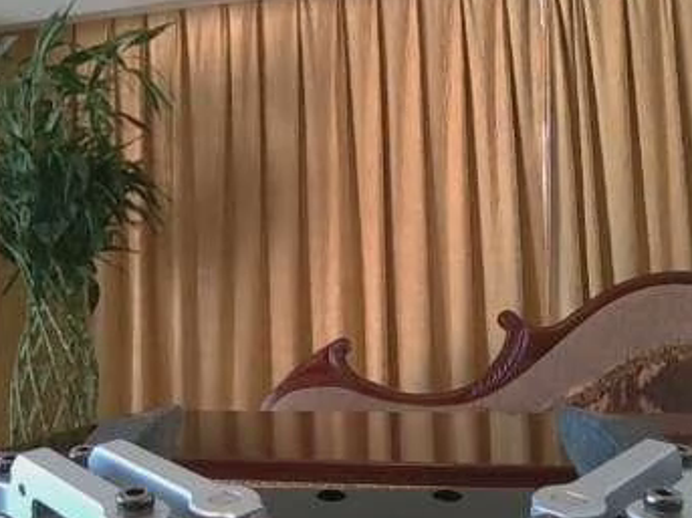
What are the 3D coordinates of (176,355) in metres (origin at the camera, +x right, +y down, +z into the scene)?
(-0.734, 0.417, 3.420)

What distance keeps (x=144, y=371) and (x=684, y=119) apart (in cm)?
244.6

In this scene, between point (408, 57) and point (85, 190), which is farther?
point (408, 57)

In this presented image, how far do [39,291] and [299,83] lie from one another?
53.88 inches

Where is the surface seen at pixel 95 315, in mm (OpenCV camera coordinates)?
(-1116, 250, 3509)

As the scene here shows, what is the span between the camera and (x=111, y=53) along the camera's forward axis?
9.475 feet

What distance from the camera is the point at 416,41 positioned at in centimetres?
322.9

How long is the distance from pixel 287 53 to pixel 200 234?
86.9 centimetres

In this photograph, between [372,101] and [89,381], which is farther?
[372,101]

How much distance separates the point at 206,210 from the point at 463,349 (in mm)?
1242

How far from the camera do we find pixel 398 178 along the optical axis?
10.556 feet

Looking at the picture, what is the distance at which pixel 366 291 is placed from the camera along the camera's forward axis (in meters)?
3.23

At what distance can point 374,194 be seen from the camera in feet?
10.63

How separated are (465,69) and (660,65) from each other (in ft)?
2.45

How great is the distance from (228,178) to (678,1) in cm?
194.5

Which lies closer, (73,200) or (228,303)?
(73,200)

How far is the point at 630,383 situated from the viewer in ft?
7.24

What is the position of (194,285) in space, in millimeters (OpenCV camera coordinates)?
(-655, 111, 3418)

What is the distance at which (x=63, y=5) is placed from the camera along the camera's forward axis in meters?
3.25

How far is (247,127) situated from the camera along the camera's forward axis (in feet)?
11.16

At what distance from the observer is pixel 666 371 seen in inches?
85.97
